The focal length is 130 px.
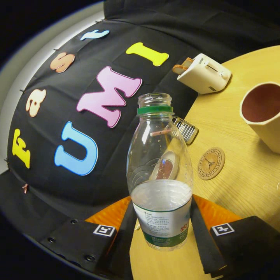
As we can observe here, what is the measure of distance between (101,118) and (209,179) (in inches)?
23.89

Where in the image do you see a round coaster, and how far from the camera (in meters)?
(211,163), 0.266 meters

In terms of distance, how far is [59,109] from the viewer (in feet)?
2.18

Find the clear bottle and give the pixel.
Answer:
(160,183)

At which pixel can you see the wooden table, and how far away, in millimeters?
(263, 186), 114 millimeters

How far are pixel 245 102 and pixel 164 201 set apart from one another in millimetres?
185

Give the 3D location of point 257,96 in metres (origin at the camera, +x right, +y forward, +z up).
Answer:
(0.168, 0.118, 0.081)

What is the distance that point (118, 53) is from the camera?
641 mm

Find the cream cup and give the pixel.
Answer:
(272, 117)

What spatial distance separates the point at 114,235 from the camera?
60mm

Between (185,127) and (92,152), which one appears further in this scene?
(92,152)

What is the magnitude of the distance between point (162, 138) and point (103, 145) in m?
0.62

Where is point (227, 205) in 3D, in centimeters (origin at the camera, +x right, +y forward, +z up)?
(14.9, 15.8, -13.6)

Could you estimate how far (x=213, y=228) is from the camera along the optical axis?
53 millimetres

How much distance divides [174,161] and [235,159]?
0.672ft

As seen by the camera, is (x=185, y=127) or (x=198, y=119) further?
(x=198, y=119)

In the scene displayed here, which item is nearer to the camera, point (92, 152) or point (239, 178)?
point (239, 178)

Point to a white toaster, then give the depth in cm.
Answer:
(204,73), 34.0 cm

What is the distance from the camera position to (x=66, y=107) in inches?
26.11

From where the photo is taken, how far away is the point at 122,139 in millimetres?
673

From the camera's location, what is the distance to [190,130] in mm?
417

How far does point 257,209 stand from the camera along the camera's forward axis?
99 millimetres
